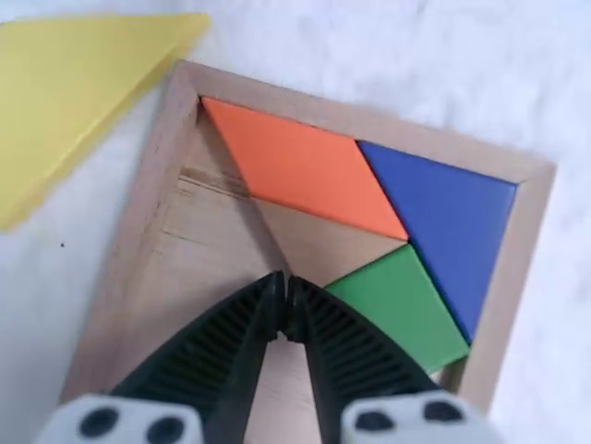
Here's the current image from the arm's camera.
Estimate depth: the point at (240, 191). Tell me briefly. The z-distance from the camera to the point at (240, 191) is 13.4 cm.
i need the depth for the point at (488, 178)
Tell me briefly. The camera is separated from the point at (488, 178) by 12.3 cm.
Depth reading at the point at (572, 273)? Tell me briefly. Measured from the camera, the point at (572, 273) is 12.9 cm away.
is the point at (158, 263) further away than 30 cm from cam nope
